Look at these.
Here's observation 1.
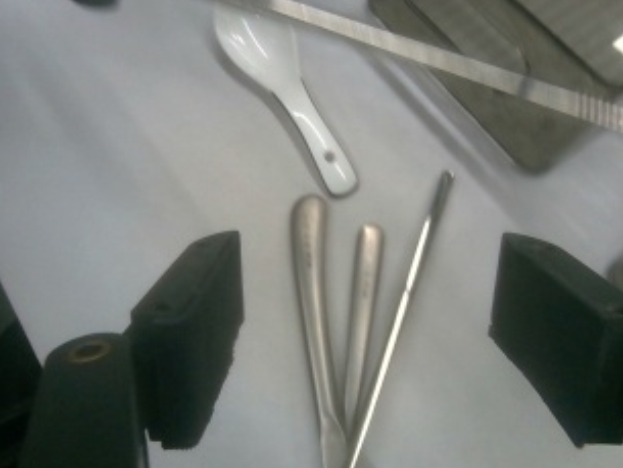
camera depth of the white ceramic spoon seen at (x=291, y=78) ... 246 mm
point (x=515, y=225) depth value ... 221 mm
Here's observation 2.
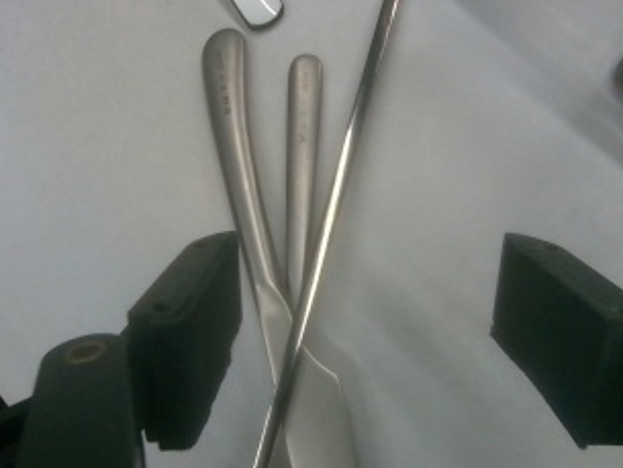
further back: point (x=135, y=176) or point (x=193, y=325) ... Point (x=135, y=176)
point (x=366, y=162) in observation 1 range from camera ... 236 mm
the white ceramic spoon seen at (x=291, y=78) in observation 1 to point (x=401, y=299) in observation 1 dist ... 134 mm
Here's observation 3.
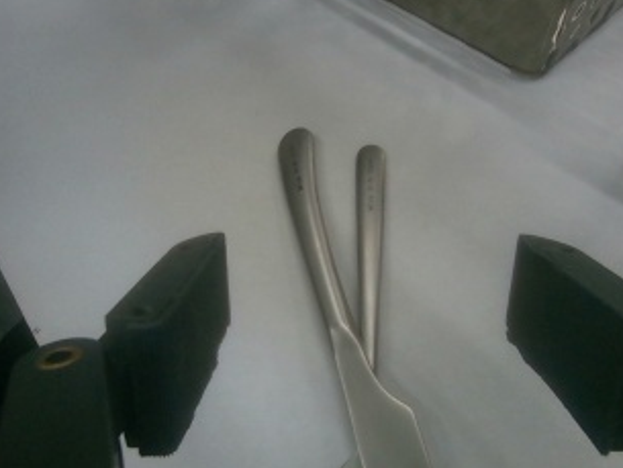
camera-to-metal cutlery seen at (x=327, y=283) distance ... 181 mm
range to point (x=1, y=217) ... 228 mm
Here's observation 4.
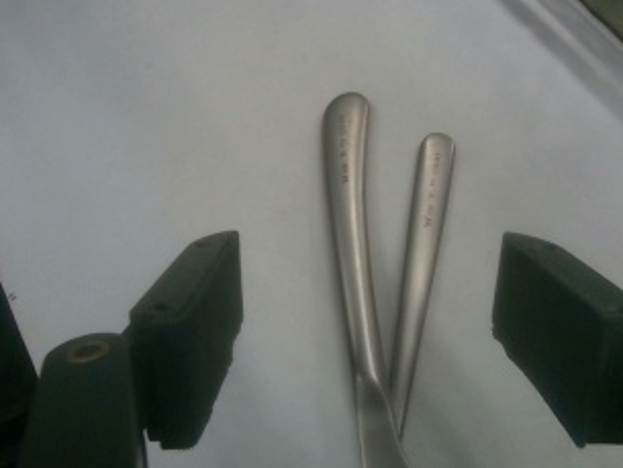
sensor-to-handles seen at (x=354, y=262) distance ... 154 mm
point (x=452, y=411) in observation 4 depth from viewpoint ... 138 mm
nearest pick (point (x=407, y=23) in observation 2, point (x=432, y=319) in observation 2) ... Point (x=432, y=319) in observation 2
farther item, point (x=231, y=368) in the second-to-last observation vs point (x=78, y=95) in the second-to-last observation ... Point (x=78, y=95) in the second-to-last observation
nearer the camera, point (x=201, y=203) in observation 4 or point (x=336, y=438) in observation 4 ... Point (x=336, y=438) in observation 4
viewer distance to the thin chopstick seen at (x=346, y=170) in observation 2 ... 165 mm
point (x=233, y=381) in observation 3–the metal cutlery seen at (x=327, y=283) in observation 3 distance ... 52 mm
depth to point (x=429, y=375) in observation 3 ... 160 mm
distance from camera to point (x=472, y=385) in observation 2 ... 146 mm
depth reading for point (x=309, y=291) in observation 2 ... 157 mm
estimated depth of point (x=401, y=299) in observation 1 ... 212 mm
